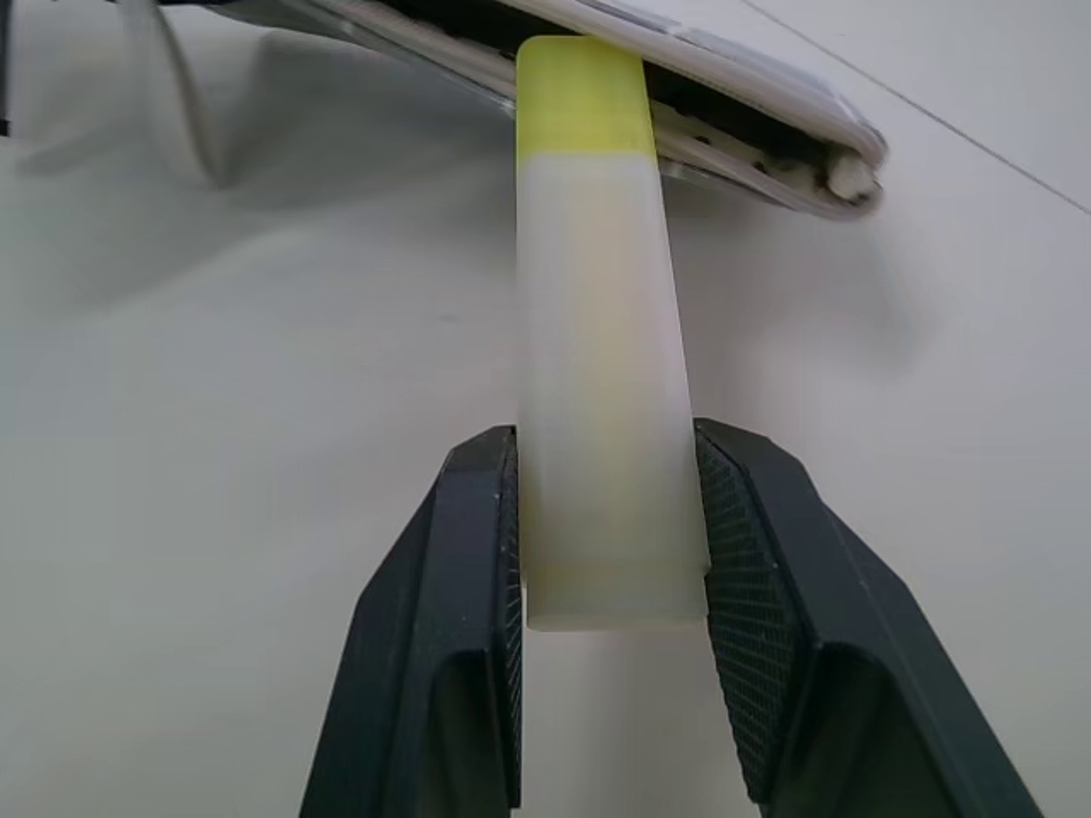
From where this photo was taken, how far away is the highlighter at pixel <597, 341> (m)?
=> approx. 0.094 meters
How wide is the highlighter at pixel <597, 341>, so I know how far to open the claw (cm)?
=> approx. 2.3 centimeters
